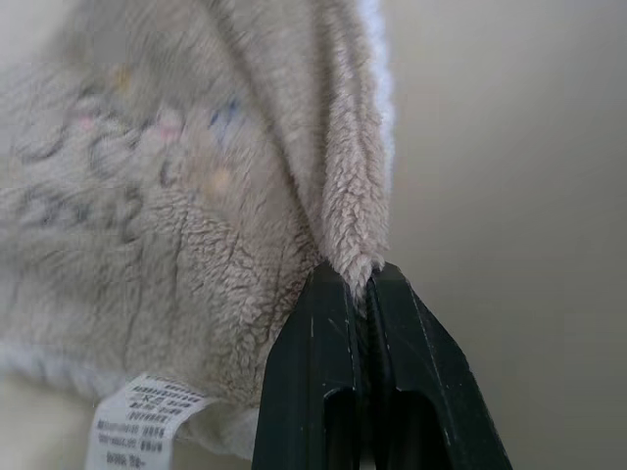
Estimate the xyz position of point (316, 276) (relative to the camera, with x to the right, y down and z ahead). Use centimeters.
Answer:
(0.1, 0.8, 7.7)

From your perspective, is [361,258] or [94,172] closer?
[361,258]

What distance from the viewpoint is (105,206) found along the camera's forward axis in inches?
4.12

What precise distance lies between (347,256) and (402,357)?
0.02 metres

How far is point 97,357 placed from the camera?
94 millimetres

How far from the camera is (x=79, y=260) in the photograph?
10.1cm

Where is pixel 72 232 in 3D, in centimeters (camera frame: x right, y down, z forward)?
(-6.5, -0.1, 10.3)

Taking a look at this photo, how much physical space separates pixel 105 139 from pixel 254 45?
0.05m

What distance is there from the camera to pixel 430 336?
6.6 centimetres

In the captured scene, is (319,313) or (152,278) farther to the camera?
(152,278)

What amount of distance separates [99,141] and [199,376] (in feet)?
0.24

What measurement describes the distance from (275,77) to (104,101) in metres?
0.06

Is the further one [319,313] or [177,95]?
[177,95]

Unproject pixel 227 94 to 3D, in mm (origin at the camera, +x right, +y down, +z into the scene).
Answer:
(-24, -40, 107)

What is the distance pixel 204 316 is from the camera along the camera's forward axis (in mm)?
91

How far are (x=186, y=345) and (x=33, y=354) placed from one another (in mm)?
42

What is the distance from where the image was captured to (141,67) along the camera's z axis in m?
0.11

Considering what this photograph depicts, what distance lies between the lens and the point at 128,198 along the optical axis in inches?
4.12

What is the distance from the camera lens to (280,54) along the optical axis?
4.03 inches

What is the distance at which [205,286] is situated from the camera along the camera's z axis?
9.3 cm

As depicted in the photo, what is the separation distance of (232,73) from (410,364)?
0.289 ft
